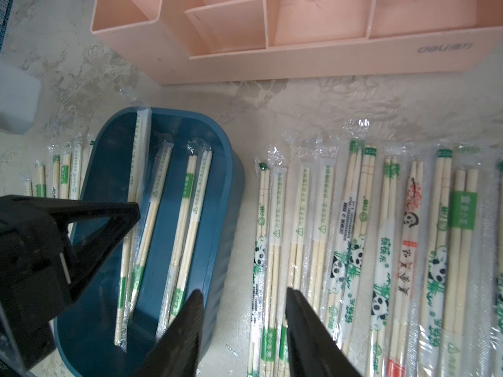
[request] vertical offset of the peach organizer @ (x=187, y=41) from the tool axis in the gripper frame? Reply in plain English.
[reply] The up/down move of the end effector in its own frame that lines it up with the peach organizer @ (x=187, y=41) is 11.4cm up.
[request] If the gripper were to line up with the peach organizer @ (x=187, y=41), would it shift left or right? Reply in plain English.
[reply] To bring the tool in line with the peach organizer @ (x=187, y=41), nudge it left.
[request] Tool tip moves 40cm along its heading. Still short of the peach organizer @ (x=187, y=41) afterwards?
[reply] no
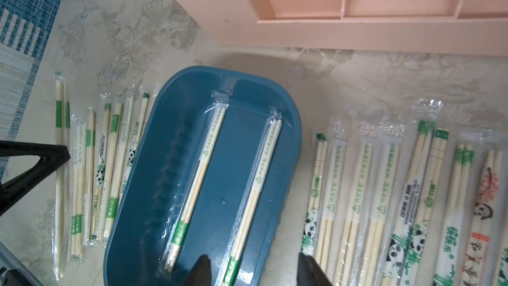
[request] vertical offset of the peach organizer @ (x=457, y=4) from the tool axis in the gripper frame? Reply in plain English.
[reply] The up/down move of the end effector in its own frame that lines it up with the peach organizer @ (x=457, y=4) is 10.4cm up.
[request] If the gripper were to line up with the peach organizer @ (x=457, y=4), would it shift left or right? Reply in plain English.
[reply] To bring the tool in line with the peach organizer @ (x=457, y=4), nudge it right.
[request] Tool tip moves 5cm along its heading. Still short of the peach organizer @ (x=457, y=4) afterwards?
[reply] yes
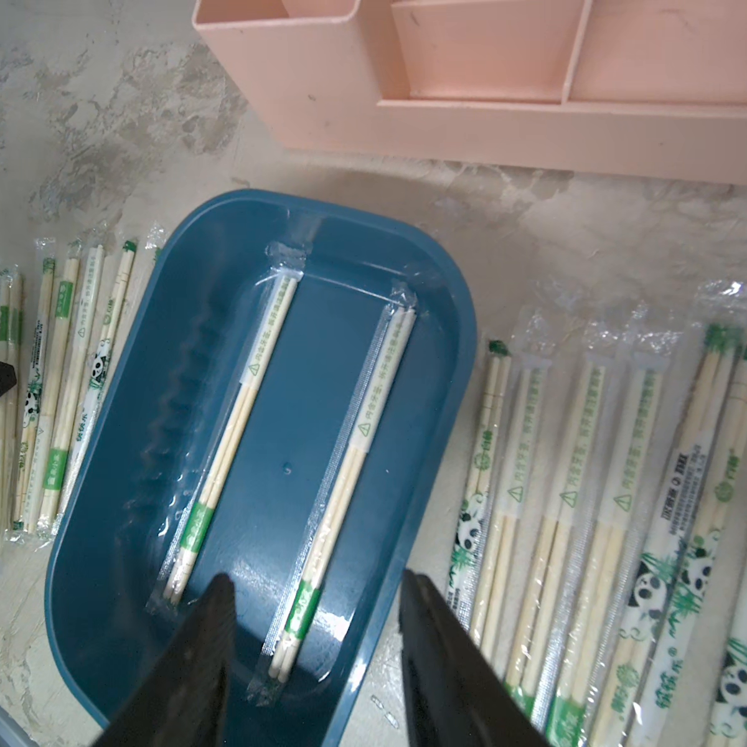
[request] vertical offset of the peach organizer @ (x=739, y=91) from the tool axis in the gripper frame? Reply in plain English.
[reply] The up/down move of the end effector in its own frame that lines it up with the peach organizer @ (x=739, y=91) is 10.6cm up.
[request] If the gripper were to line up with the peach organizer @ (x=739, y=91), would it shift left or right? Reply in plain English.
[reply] To bring the tool in line with the peach organizer @ (x=739, y=91), nudge it right.
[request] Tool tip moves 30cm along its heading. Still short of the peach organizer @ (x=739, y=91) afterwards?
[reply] no
